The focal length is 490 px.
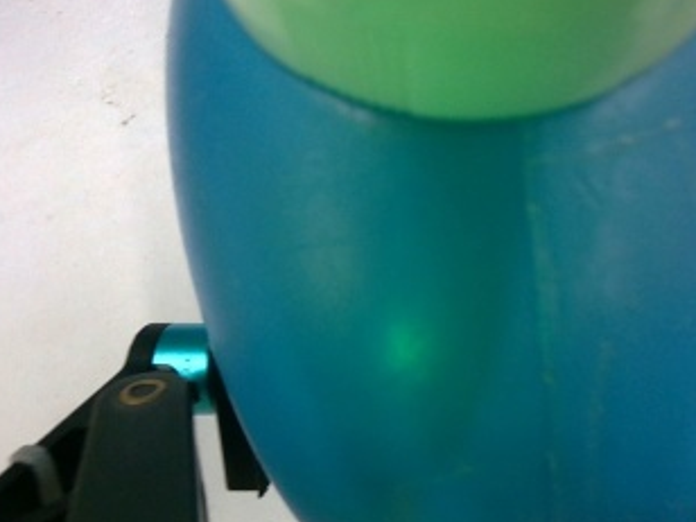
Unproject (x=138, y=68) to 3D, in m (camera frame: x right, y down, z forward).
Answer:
(-0.104, -0.096, 0.253)

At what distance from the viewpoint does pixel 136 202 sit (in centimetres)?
22.9

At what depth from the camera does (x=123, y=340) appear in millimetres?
210

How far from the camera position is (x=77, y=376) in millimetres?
207

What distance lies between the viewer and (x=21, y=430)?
0.667ft

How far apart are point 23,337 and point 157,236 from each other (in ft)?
0.23

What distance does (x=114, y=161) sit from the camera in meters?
0.24

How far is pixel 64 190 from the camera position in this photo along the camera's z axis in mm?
236

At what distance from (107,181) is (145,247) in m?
0.04

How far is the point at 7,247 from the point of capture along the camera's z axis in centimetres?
23.0

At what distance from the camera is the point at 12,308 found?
0.724 ft

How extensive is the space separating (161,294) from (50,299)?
5.0cm

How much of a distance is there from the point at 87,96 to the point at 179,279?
11.2cm

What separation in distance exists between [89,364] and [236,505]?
84 mm

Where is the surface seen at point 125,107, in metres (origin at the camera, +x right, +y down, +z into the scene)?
(-0.108, -0.075, 0.246)

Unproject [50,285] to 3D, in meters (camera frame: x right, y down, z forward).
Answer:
(-0.129, 0.011, 0.222)

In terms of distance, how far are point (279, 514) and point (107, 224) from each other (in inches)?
5.69

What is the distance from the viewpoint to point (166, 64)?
0.25 meters
